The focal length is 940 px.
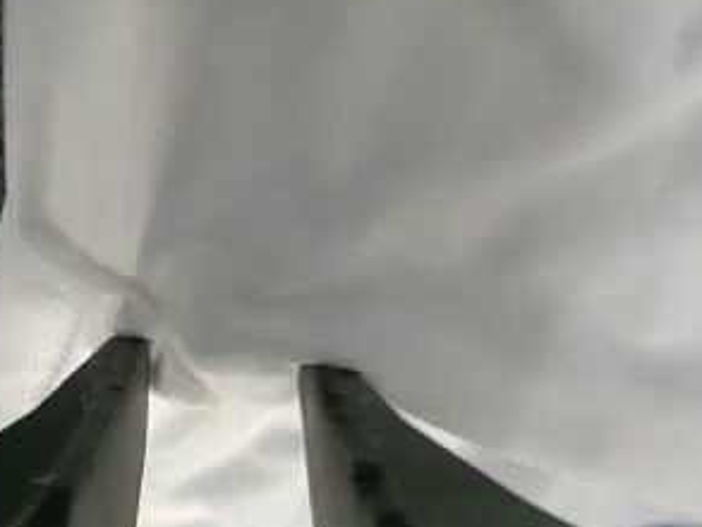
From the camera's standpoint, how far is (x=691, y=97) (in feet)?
0.371

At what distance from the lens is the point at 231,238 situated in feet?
0.438

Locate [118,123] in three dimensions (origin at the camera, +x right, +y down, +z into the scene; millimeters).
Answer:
(-32, -19, 126)

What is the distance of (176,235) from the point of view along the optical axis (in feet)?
0.443

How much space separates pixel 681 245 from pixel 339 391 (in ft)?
0.157

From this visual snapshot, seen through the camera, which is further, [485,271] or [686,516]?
[686,516]

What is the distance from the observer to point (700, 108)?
11.4cm

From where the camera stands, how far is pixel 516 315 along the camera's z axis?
0.134 m

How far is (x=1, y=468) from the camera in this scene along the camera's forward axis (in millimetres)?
88

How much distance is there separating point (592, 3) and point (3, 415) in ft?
0.413

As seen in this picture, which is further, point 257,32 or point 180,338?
point 180,338

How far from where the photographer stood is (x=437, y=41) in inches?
4.45

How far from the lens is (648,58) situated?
11.0 cm

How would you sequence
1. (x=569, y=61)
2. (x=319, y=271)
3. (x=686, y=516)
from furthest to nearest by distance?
(x=686, y=516) → (x=319, y=271) → (x=569, y=61)

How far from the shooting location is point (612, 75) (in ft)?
0.368

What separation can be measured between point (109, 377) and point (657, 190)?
2.90 inches

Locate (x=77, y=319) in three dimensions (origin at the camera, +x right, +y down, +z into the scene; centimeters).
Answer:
(-4.5, 0.9, 15.1)

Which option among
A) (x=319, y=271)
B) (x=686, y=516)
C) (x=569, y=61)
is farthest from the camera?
(x=686, y=516)

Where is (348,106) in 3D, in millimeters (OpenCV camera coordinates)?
(-1, -20, 120)

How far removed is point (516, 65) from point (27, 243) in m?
0.079

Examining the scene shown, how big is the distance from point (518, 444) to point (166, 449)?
0.204 ft

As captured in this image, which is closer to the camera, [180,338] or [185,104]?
[185,104]
